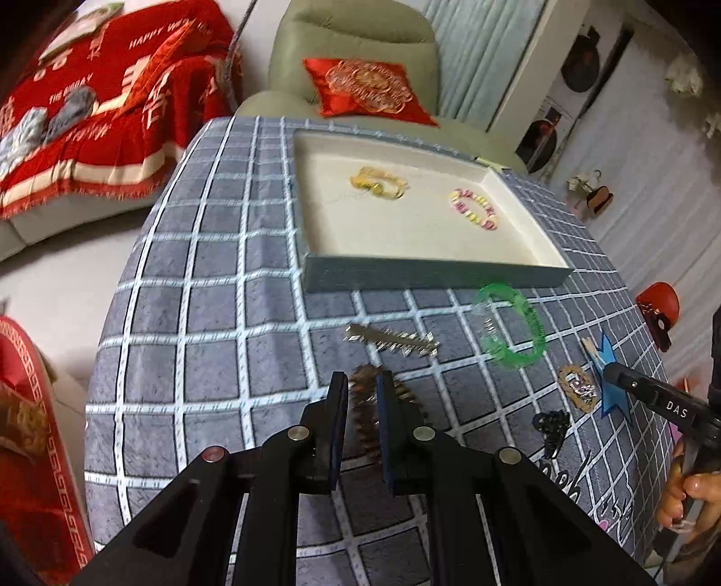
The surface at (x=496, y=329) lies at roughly 20.6 cm from the camera.
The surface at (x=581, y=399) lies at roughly 18.3 cm from the camera.
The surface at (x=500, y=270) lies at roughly 20.8 cm from the camera.
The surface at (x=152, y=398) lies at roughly 11.4 cm from the camera.
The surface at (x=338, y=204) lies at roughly 23.7 cm from the camera.
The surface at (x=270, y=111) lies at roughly 51.8 cm from the camera.
